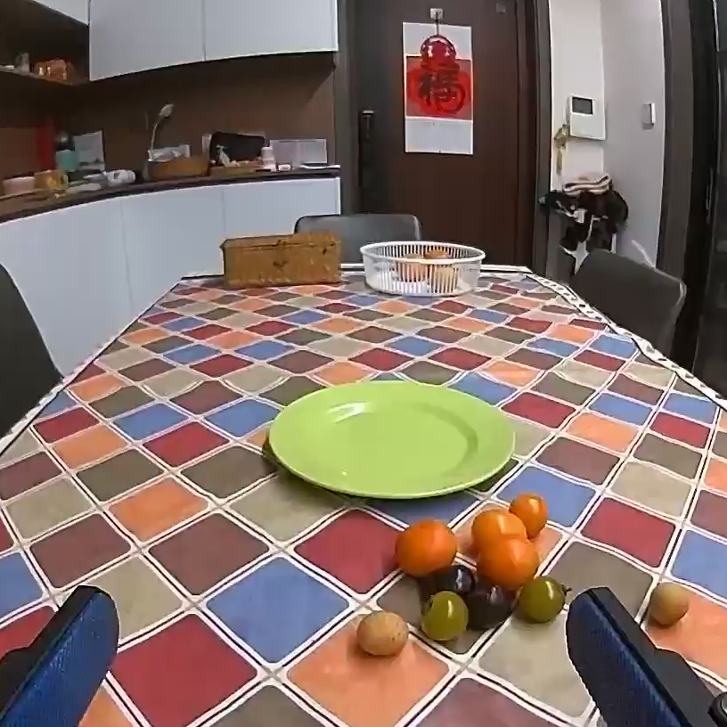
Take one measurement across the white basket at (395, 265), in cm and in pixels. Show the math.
Actual span ~ 23.2 cm
Edges: (364, 266), (480, 269)
Apparent span = sqrt((480 - 364)**2 + (269 - 266)**2) = 116 px
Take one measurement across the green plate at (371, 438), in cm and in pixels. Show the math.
Actual span ~ 21.8 cm
Edges: (268, 439), (513, 439)
Apparent span = 513 - 268 = 245 px
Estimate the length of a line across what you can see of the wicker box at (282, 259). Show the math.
Actual span ~ 24.6 cm
Edges: (223, 263), (338, 256)
Apparent span = sqrt((338 - 223)**2 + (263 - 256)**2) = 115 px
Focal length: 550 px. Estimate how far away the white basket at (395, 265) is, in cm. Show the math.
Distance from the camera = focal length * actual span / apparent span = 550 * 23.2 / 116 = 110.0 cm
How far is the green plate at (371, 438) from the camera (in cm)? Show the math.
Distance from the camera = focal length * actual span / apparent span = 550 * 21.8 / 245 = 48.9 cm
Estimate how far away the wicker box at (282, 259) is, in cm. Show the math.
Distance from the camera = focal length * actual span / apparent span = 550 * 24.6 / 115 = 117.7 cm
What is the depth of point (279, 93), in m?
2.035
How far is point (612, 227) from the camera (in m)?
2.037
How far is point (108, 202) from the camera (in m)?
1.840
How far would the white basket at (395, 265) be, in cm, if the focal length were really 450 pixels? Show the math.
Distance from the camera = focal length * actual span / apparent span = 450 * 23.2 / 116 = 90.0 cm
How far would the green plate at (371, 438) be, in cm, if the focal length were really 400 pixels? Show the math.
Distance from the camera = focal length * actual span / apparent span = 400 * 21.8 / 245 = 35.6 cm
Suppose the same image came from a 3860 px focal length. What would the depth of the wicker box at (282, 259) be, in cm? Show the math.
Distance from the camera = focal length * actual span / apparent span = 3860 * 24.6 / 115 = 825.7 cm
